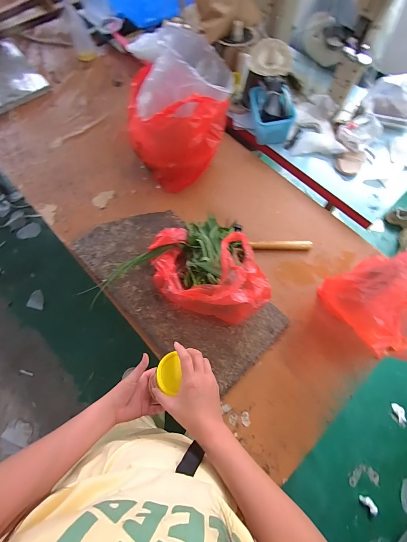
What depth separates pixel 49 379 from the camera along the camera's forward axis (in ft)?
4.362

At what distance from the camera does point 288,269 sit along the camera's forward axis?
2.571ft

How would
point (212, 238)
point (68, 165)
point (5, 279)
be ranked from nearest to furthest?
point (212, 238), point (68, 165), point (5, 279)

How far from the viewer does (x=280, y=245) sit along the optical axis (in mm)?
800

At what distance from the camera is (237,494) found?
13.48 inches

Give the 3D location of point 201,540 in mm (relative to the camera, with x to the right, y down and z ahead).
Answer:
(-2, 221, 215)

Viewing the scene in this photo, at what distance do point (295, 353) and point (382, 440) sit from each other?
3.269 feet

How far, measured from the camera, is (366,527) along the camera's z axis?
108.8cm

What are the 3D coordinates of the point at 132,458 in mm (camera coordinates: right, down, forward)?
(-98, 260, 363)

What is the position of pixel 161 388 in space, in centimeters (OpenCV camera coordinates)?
(-6.9, 19.2, 43.0)

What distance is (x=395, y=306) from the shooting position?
548 mm

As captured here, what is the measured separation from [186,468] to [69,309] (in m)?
1.306

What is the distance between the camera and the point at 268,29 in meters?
0.866

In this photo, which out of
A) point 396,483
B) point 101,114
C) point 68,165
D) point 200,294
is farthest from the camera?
point 396,483

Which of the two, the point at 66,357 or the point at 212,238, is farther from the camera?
the point at 66,357

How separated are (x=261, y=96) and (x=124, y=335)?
1282 mm

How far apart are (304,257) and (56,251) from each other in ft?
4.574

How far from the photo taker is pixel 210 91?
2.187ft

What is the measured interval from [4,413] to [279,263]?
144.8 centimetres

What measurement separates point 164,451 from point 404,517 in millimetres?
1402

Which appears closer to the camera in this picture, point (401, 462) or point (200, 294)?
point (200, 294)

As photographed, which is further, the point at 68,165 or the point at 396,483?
the point at 396,483

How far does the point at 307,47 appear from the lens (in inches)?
40.08
